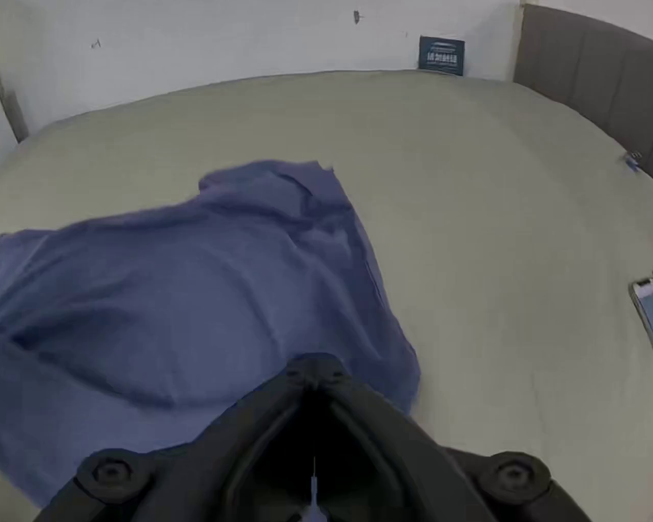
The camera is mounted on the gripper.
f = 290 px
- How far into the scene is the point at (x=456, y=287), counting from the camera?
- The point at (x=456, y=287) sits 10.1 inches from the camera.
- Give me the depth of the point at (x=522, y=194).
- Measured from the camera, the point at (x=522, y=194) is 13.2 inches away.
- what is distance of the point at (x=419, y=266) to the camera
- The point at (x=419, y=266) appears at a camera distance of 10.8 inches.
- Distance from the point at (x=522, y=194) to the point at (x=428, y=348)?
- distance from the point at (x=428, y=348) to the point at (x=522, y=194) is roughly 10.6 inches
